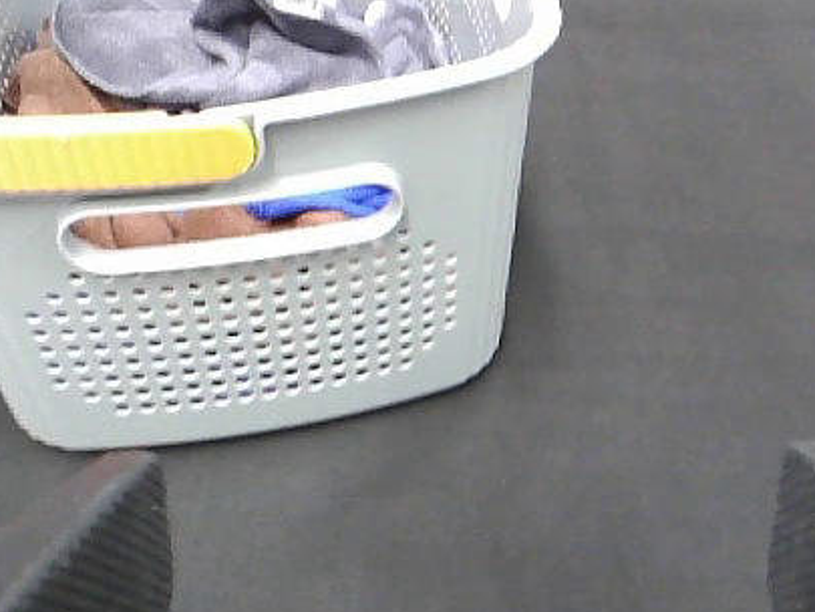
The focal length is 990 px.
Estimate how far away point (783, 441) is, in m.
0.47
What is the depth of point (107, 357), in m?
0.40
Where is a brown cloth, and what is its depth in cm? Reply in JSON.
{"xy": [45, 85], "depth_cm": 53.7}
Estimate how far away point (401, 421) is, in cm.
47.1
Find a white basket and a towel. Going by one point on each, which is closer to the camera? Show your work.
White basket: pixel (143, 347), depth ~ 39.9 cm
Towel: pixel (157, 41), depth ~ 53.2 cm
Comparison: 39.9 < 53.2
Closer to the camera: white basket
